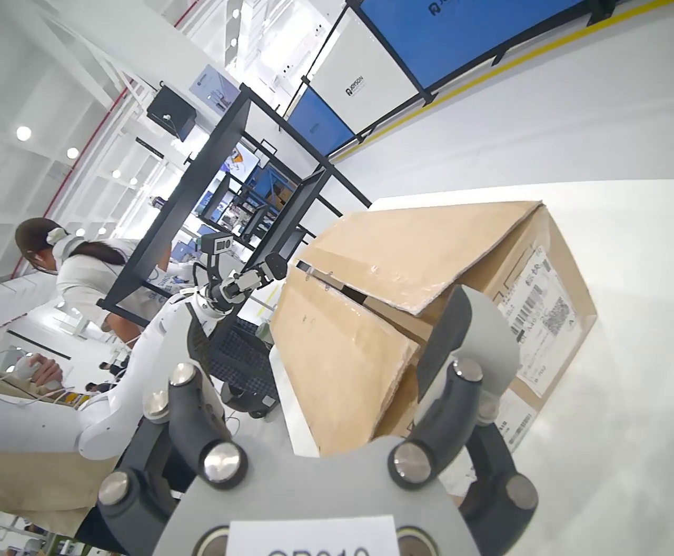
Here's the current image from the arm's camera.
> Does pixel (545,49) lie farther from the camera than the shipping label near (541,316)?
yes
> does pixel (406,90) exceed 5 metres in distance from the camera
no
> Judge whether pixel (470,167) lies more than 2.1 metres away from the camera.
no
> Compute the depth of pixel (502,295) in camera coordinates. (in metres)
0.16 metres
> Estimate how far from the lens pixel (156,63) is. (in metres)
2.86 metres
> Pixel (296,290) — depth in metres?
0.38 metres
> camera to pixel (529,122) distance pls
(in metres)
1.28 metres
